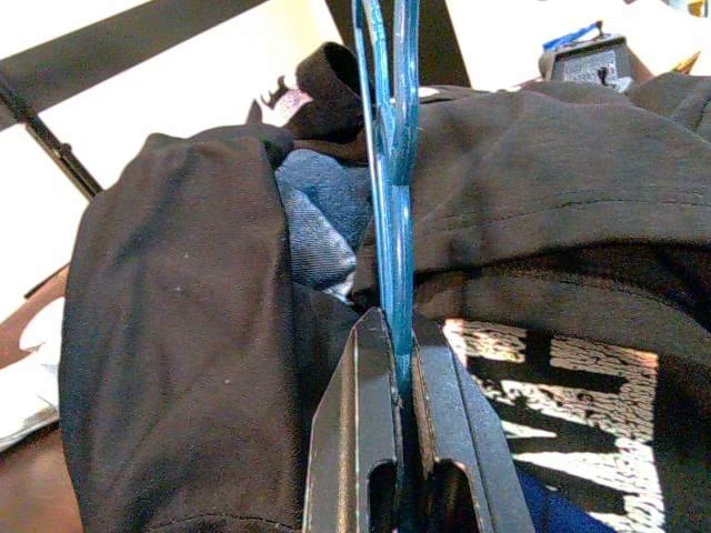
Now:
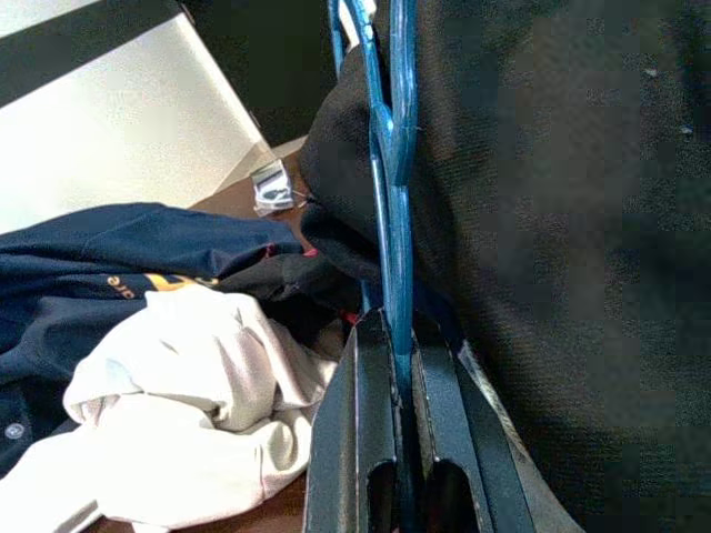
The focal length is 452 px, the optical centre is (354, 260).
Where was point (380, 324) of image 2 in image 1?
on the gripper
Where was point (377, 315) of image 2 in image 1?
on the gripper
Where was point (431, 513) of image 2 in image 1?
on the gripper
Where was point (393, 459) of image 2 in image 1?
on the gripper
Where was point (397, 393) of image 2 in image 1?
on the gripper
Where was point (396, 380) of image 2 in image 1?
on the gripper
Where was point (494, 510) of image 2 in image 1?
on the gripper
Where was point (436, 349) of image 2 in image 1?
on the gripper
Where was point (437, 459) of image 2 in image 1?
on the gripper
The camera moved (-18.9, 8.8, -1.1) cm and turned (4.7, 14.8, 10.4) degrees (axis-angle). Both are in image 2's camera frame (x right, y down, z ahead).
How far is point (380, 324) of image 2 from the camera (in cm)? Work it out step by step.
Match in image 1: it moves with the camera, so can't triangulate
Estimated depth: about 9.0 cm
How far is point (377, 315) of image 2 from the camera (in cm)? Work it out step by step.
Match in image 1: it moves with the camera, so can't triangulate
Estimated depth: about 9.3 cm
